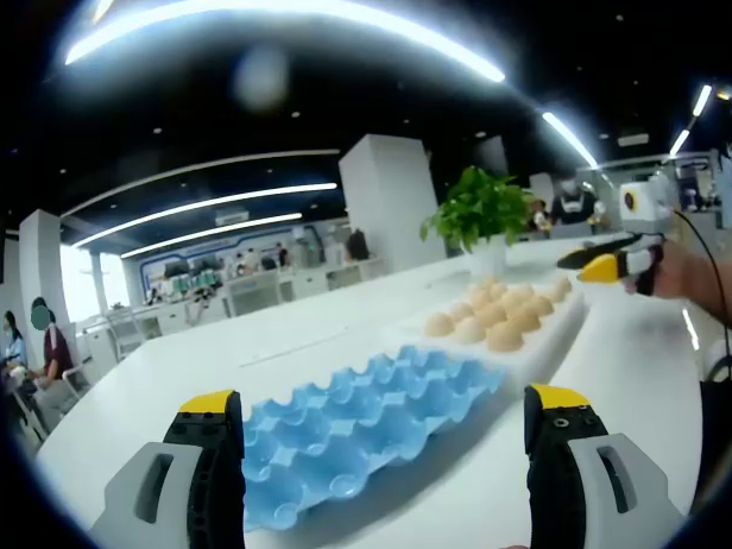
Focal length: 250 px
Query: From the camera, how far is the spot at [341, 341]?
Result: 467 mm
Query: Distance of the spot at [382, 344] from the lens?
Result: 411 mm
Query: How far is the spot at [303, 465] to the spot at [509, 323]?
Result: 236 mm
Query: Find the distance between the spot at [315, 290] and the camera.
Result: 2776 mm
